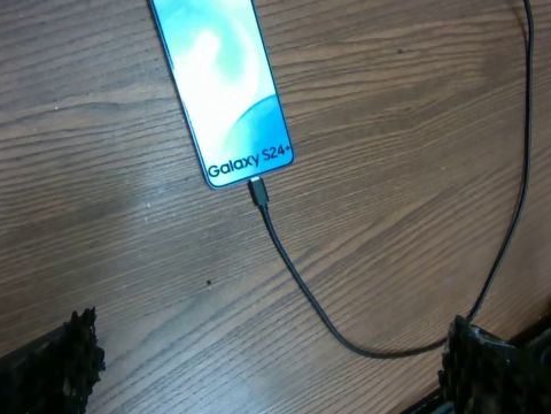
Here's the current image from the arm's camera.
To grasp the phone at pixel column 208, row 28, the jaws have to slide left.
Along the gripper's pointing direction, the phone lies ahead of the fingertips by 23.1 cm.
For pointing at the phone, the required shift in the wrist image is up.
